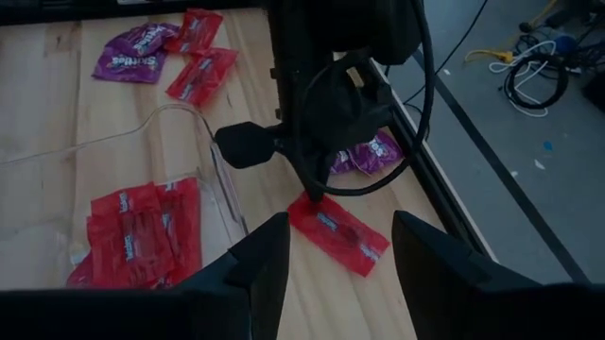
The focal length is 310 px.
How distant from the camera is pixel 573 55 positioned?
204.4 centimetres

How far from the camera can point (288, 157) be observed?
0.295 m

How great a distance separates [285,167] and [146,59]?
0.839 ft

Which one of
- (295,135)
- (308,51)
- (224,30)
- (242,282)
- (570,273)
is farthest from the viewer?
(570,273)

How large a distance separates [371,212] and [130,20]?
465 mm

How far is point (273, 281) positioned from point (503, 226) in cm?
156.4

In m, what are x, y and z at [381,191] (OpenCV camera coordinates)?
(0.093, 0.023, 0.373)

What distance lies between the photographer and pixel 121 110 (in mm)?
389

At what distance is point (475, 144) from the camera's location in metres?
1.596

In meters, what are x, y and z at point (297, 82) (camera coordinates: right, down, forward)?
(-0.006, -0.075, 0.260)

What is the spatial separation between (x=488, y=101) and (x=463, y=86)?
164 mm

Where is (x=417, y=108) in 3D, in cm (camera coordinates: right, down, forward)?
(61.9, -35.1, 168.4)

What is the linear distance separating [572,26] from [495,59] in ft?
3.244

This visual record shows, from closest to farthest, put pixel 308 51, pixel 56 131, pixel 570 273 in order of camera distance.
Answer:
1. pixel 308 51
2. pixel 56 131
3. pixel 570 273

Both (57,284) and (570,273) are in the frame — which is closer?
(57,284)

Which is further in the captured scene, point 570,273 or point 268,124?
point 570,273

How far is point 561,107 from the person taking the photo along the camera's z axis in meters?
1.844

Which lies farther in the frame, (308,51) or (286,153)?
(286,153)

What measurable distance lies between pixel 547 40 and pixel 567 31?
41.9 centimetres

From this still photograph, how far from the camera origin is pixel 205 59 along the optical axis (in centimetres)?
44.1

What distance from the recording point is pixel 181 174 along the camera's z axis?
1.158 ft

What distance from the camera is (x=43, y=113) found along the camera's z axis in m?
0.372

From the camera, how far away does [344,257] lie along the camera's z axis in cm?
32.4
